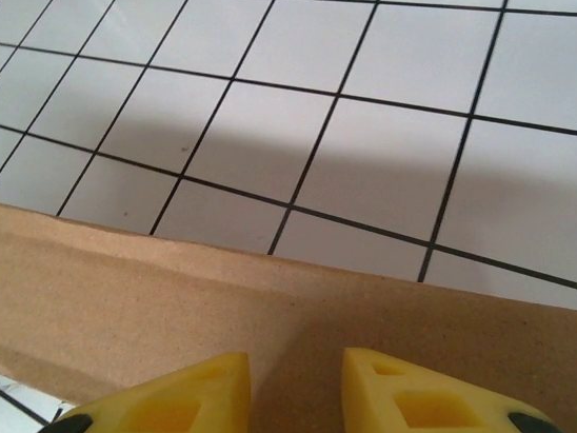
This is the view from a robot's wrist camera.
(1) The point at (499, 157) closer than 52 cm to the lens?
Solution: yes
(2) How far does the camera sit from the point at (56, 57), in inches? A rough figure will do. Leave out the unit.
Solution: 18
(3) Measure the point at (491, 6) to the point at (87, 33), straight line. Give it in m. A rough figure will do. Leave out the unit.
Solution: 0.40
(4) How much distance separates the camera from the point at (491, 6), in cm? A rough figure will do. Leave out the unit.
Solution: 32
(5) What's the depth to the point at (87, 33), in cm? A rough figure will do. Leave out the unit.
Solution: 45
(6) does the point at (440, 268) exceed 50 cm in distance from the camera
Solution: no
